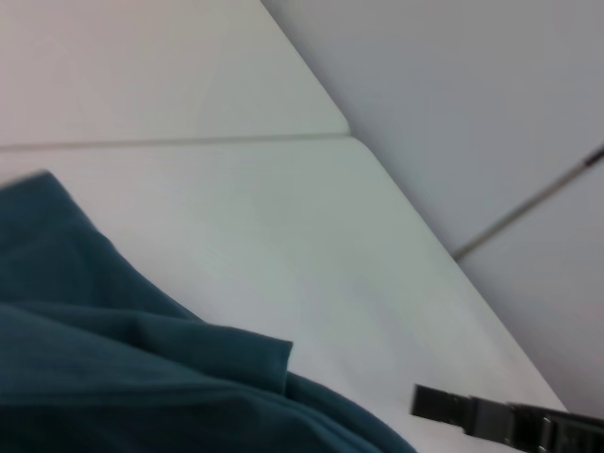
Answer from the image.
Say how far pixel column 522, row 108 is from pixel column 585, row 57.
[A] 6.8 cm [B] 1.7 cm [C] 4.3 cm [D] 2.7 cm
[A] 6.8 cm
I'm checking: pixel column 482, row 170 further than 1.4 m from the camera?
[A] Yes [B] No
[B] No
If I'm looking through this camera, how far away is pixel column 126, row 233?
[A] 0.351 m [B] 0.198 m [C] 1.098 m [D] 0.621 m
[A] 0.351 m
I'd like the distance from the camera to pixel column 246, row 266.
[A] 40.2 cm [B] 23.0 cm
[A] 40.2 cm
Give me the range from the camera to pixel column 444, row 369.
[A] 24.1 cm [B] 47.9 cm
[B] 47.9 cm
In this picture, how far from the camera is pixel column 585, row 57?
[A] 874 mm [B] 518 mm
[B] 518 mm
